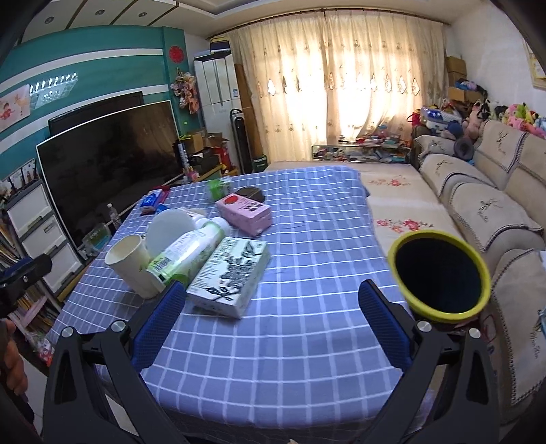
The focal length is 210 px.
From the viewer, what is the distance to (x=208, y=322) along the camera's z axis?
231 mm

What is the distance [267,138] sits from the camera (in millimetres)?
2874

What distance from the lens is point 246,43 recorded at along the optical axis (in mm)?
2136

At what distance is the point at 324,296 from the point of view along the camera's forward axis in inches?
9.52

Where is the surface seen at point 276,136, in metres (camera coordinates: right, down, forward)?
(0.075, -1.231, 2.818)

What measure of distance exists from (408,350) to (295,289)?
0.687 ft

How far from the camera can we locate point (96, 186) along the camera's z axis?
3.919 ft

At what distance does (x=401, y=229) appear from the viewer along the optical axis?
111.2cm

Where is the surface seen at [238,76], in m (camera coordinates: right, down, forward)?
(-0.443, -1.998, 2.328)

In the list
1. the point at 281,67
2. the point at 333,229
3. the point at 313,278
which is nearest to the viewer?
the point at 313,278

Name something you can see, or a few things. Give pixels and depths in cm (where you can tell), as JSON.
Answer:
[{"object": "black-patterned white carton", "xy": [232, 272], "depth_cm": 25.9}, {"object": "floral-covered bed", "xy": [392, 197], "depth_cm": 144.5}, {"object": "yellow-rimmed black bin", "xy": [440, 272], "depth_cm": 35.5}, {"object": "beige sofa", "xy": [494, 218]}]

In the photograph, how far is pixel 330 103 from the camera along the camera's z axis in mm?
2378

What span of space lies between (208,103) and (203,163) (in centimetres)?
90.9

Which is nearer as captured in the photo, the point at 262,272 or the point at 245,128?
the point at 262,272

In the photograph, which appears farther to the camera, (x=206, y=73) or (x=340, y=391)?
(x=206, y=73)

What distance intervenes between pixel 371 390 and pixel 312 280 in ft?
0.530

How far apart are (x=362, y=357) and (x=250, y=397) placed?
116 millimetres

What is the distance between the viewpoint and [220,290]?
0.773ft
